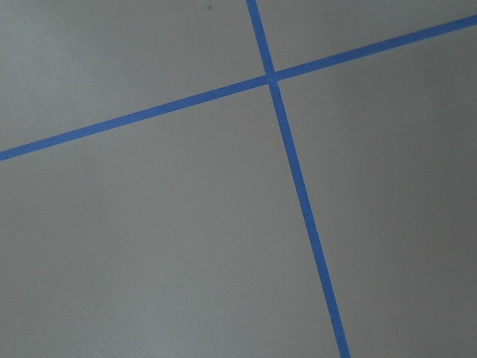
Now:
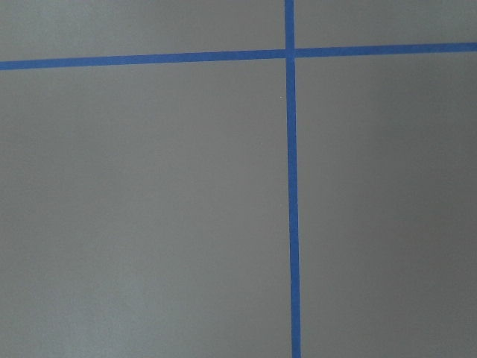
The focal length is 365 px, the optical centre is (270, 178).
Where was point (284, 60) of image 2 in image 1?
[267, 86]
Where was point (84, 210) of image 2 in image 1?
[100, 287]
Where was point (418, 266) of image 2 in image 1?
[459, 267]
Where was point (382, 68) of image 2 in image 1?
[370, 69]
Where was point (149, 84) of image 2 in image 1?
[136, 144]
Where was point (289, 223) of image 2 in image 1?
[312, 252]
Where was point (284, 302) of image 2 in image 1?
[326, 336]
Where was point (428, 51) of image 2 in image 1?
[414, 40]
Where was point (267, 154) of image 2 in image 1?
[272, 187]
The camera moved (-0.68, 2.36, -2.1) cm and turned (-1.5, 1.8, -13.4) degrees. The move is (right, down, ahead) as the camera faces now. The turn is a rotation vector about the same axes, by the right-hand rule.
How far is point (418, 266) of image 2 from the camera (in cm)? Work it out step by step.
Same point in image 1: (459, 267)
Lens distortion: small
Without the rotation = (459, 267) rotated by (1.5, -1.8, 13.4) degrees = (420, 295)
Parallax in y = 295 - 266 = 29 px
Pixels from centre = 295 - 178 = 117 px
Depth = (focal length * move down - pixels from centre * move ahead) / parallax = (365 * 2.36 - 117 * (-2.1)) / 29 = (861.4 - (-245.7)) / 29 = 1107.1 / 29 = 38.2 cm
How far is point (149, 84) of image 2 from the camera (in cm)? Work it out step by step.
Same point in image 1: (136, 144)
Lens distortion: small
Without the rotation = (136, 144) rotated by (1.5, -1.8, 13.4) degrees = (135, 102)
Parallax in y = 102 - 84 = 18 px
Pixels from centre = 102 - 178 = -76 px
Depth = (focal length * move down - pixels from centre * move ahead) / parallax = (365 * 2.36 - (-76) * (-2.1)) / 18 = (861.4 - 159.6) / 18 = 701.8 / 18 = 39.0 cm
